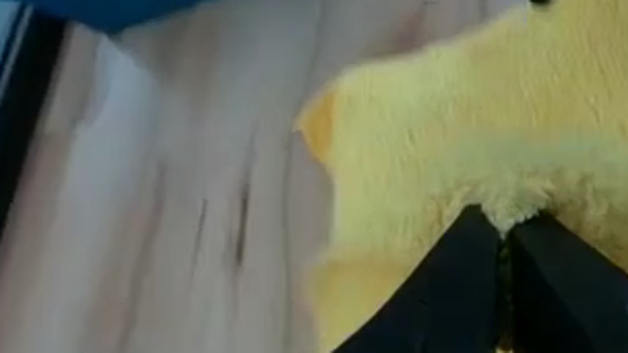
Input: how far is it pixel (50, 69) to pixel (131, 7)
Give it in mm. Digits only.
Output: 72
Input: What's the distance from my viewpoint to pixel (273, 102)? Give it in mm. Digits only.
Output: 274
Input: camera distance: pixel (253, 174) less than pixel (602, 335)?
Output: no
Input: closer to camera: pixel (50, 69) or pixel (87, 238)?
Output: pixel (87, 238)
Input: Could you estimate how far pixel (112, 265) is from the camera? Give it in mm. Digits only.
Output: 294
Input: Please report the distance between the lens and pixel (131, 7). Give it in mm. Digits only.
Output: 331
